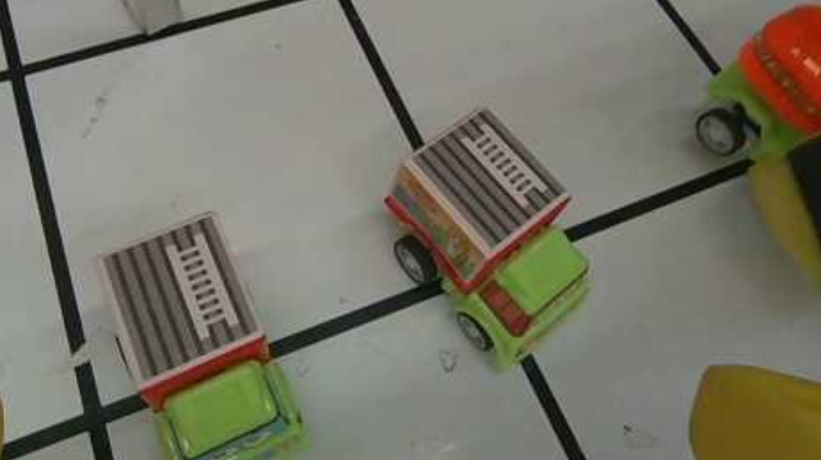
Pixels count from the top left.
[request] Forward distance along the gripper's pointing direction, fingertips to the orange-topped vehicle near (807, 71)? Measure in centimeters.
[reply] 8.3
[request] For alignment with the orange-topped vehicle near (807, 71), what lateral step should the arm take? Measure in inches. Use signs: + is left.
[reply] -4.2
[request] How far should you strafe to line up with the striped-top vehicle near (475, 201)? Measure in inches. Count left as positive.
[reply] -1.1
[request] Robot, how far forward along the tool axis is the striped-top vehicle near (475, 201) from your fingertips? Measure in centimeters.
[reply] 6.1
